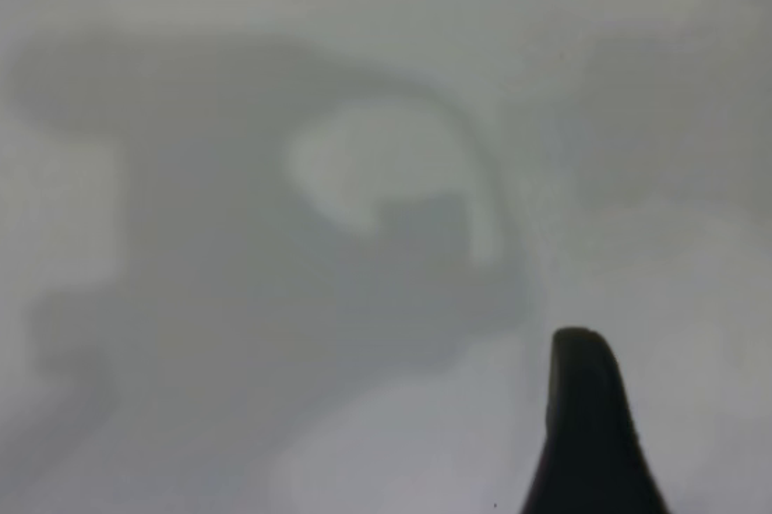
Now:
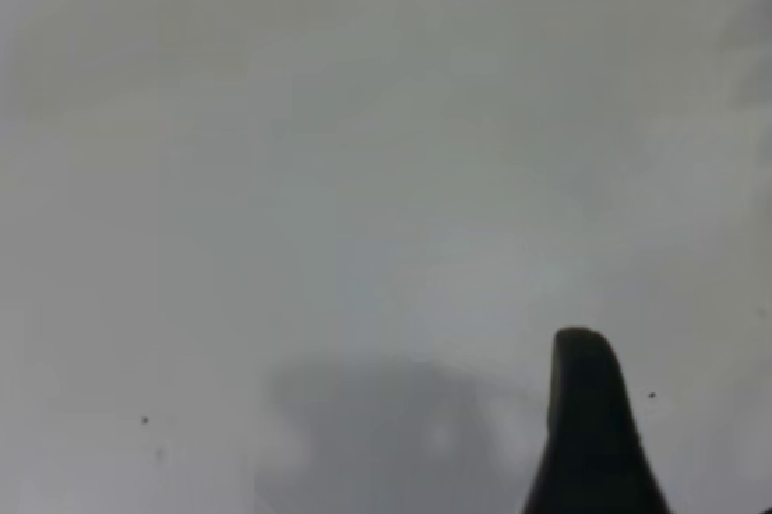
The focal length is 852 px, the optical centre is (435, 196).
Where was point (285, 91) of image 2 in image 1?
[12, 89]
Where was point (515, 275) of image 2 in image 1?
[451, 480]
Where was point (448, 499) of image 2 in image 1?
out of view
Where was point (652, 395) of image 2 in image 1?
out of view
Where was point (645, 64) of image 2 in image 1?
[718, 109]
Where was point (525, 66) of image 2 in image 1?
[515, 89]
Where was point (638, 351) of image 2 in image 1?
out of view
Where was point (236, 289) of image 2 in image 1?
out of view
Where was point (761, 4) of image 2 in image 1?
out of view
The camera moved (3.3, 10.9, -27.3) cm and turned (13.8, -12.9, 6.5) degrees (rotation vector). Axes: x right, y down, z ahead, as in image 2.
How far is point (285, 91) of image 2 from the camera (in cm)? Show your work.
Match in image 1: (12, 89)
Lens distortion: small
Corrected for the turn = (12, 89) rotated by (-13.8, 12.9, -6.5) degrees = (232, 331)
Parallax in y = 331 − 91 = 240 px
Pixels from centre = 331 − 196 = 135 px
Depth = (focal length × move down − pixels from centre × move ahead) ÷ parallax = (852 × 10.9 − 135 × (-27.3)) ÷ 240 = (9286.8 − (-3685.5)) ÷ 240 = 12972.3 ÷ 240 = 54.1 cm
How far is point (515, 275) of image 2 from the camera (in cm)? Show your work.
Match in image 1: (451, 480)
Lens distortion: small
Corrected for the turn = (451, 480) rotated by (-13.8, 12.9, -6.5) degrees = (713, 734)
Parallax in y = 734 − 275 = 459 px
Pixels from centre = 734 − 196 = 538 px
Depth = (focal length × move down − pixels from centre × move ahead) ÷ parallax = (852 × 10.9 − 538 × (-27.3)) ÷ 459 = (9286.8 − (-14687.4)) ÷ 459 = 23974.2 ÷ 459 = 52.2 cm
